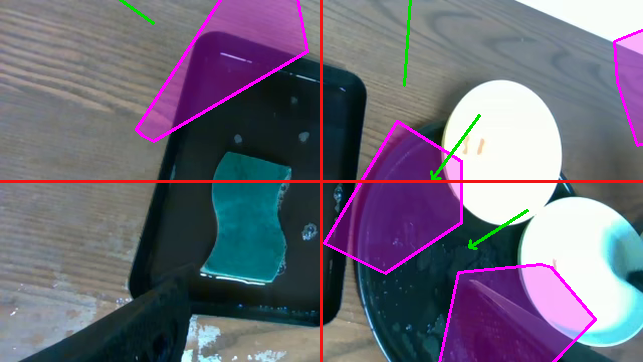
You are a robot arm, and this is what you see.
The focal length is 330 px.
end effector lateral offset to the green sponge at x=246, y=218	77 mm left
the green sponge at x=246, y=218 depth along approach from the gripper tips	200 mm
